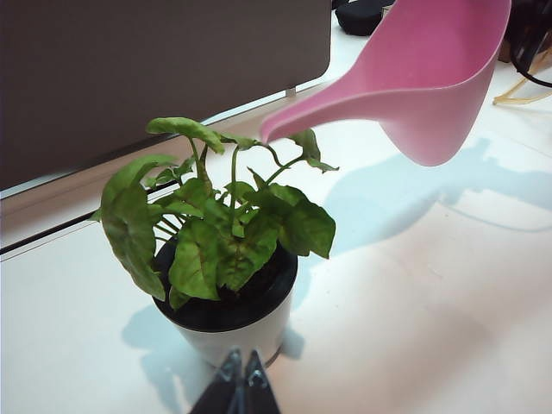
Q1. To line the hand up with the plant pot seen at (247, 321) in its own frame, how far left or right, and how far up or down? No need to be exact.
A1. 0.02 metres left, then 0.15 metres down

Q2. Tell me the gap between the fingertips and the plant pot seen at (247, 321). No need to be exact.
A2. 0.22 metres

